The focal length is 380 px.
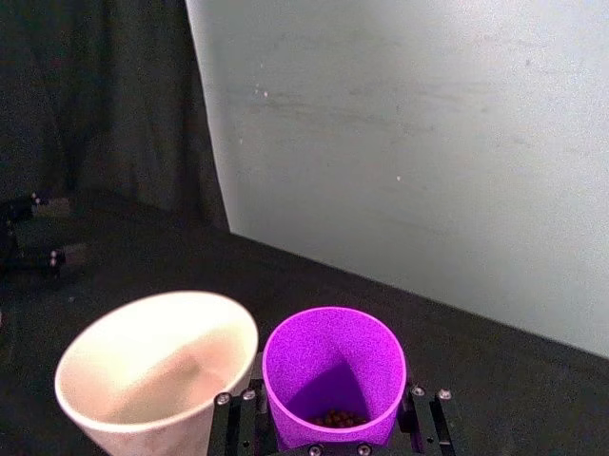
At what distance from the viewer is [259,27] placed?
2.585 feet

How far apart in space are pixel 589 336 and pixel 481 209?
0.938 feet

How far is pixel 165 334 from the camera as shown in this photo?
320 millimetres

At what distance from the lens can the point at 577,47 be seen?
517mm

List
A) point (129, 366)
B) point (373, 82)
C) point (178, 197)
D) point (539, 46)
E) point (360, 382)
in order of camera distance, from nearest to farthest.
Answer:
point (360, 382), point (129, 366), point (539, 46), point (373, 82), point (178, 197)

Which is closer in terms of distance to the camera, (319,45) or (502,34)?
(502,34)

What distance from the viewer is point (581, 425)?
0.972 ft

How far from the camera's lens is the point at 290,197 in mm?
903

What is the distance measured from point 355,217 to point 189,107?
0.45m

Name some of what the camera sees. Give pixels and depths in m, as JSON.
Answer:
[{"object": "cup", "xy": [333, 365], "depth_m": 0.162}]

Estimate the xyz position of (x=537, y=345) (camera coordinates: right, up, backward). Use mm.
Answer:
(232, -117, -370)

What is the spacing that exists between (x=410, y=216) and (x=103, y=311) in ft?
1.83

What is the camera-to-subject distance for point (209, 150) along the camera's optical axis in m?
0.89

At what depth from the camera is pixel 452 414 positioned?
0.12 metres

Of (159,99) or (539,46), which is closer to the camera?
(539,46)

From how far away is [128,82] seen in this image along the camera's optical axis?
844 millimetres

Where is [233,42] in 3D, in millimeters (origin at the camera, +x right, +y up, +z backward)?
(-158, 421, -839)

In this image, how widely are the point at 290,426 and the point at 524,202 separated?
2.086 ft
